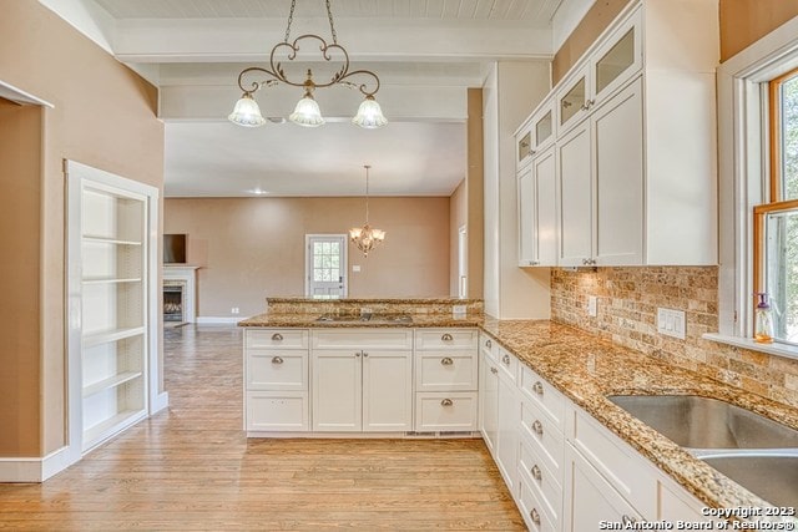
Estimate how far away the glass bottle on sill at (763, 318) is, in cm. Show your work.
Edge pixels: (763, 292), (763, 343)
True span: about 17.4 cm
Span in the image = 343 - 292 = 51 px
Focal length: about 410 px
Depth = focal length * true span / span in the image = 410 * 17.4 / 51 = 139.9 cm
